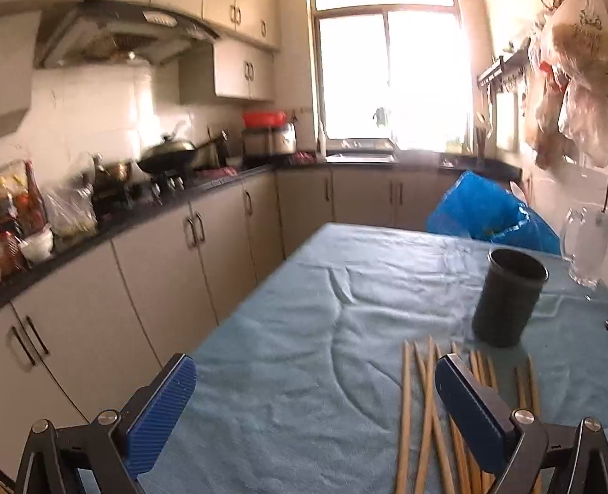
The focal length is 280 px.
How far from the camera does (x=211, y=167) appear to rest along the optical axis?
1.82 m

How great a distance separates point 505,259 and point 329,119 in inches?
81.97

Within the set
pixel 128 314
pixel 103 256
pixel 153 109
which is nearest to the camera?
pixel 103 256

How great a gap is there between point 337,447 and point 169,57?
179.8 cm

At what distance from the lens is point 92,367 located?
0.65 metres

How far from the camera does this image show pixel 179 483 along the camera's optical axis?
0.15 m

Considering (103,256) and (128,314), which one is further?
(128,314)

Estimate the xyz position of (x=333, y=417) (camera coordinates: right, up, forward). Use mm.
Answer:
(26, -152, 219)

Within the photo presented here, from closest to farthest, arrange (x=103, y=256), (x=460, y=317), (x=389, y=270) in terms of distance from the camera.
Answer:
(x=460, y=317) < (x=389, y=270) < (x=103, y=256)

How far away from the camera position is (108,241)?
730 mm

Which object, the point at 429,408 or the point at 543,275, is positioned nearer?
the point at 429,408

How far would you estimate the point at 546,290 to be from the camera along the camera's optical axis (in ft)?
1.18

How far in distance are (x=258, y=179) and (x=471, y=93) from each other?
1.57 metres

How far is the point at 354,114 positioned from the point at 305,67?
542 mm

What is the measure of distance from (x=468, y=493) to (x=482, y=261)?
1.480ft

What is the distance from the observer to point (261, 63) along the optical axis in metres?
1.79

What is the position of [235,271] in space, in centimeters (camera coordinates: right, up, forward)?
(-35.0, -12.0, 141.7)

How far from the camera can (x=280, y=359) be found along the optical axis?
29.3cm

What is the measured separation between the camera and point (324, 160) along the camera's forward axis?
1.67m

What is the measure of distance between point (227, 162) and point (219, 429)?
1776mm

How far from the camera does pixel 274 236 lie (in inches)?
70.22

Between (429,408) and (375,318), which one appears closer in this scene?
(429,408)

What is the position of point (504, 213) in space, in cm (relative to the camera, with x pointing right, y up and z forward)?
(64.7, 12.5, 75.0)
